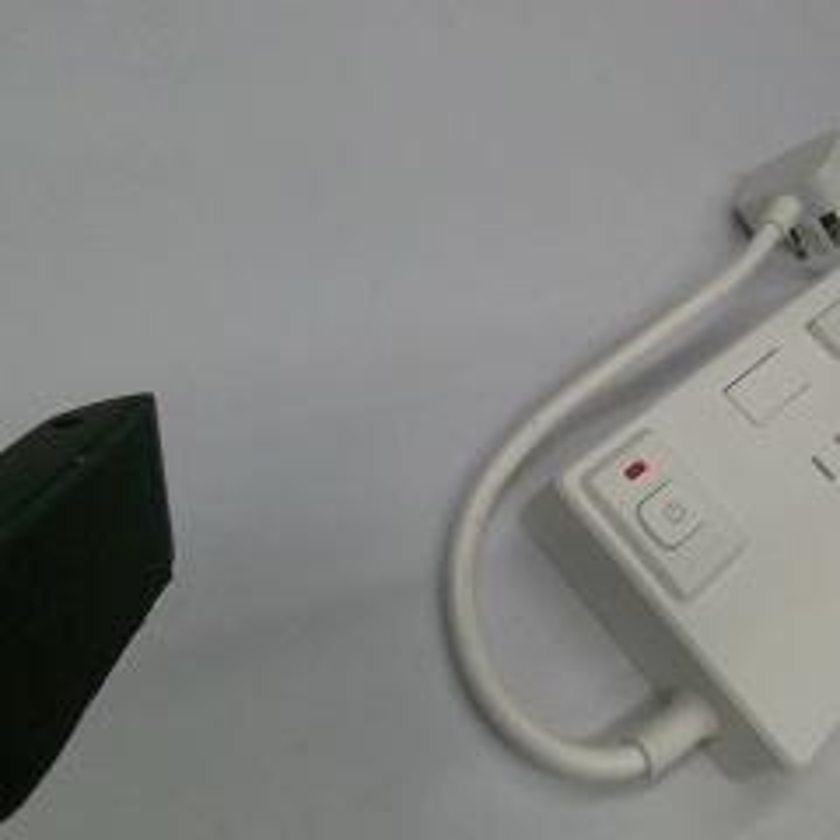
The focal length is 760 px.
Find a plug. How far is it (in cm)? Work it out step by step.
Pixel: (803, 173)
Edge pixels: (782, 155), (821, 252)
Size in the image = √((821 - 782)² + (252 - 155)²) = 105 px
True size ≈ 3.9 cm
Distance = focal length · true size / size in the image = 760 · 3.9 / 105 = 28.2 cm
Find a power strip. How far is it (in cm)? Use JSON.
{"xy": [691, 526], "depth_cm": 18.4}
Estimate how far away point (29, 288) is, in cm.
19.5
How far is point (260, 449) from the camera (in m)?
0.192
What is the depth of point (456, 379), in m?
0.218
